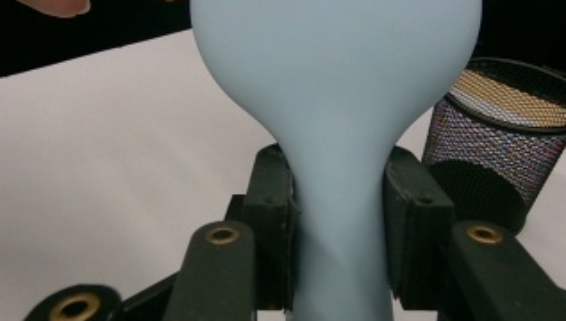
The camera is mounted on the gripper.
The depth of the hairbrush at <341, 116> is 0.088 meters.
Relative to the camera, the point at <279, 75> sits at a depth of 0.088 meters.
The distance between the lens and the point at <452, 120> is 0.225 meters.
